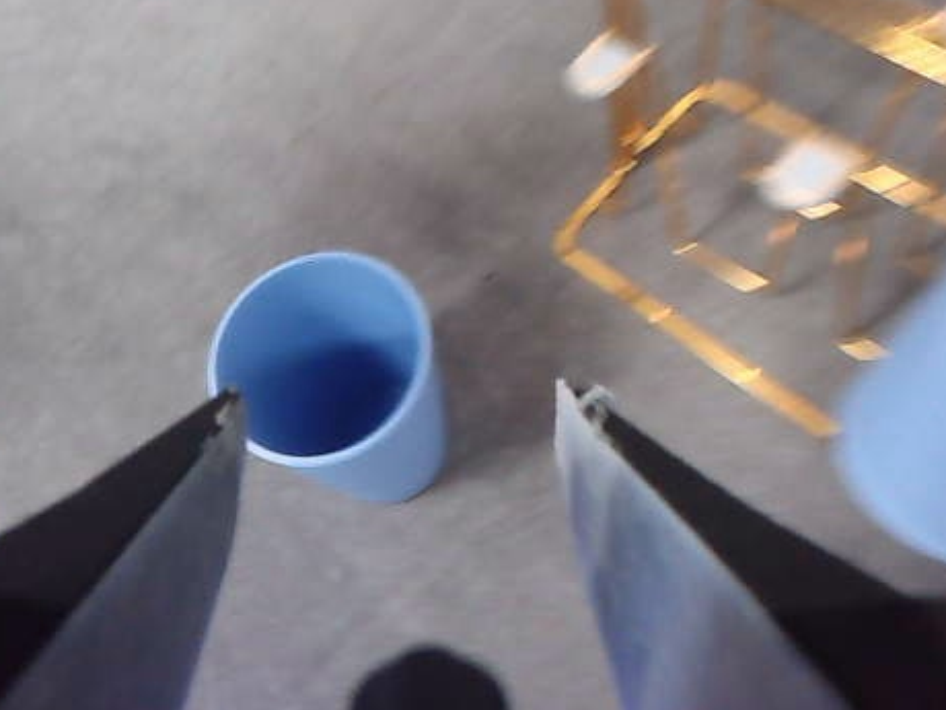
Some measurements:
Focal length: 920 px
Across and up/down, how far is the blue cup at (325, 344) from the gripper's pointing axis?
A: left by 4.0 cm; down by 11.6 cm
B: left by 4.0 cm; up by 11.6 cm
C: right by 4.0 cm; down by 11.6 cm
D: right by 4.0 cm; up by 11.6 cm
A: left by 4.0 cm; down by 11.6 cm
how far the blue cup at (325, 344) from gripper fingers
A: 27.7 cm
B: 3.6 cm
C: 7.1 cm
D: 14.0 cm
A: 27.7 cm
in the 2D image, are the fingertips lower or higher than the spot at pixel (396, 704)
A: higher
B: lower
A: higher
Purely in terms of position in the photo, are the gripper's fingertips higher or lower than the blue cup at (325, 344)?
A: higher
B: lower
B: lower
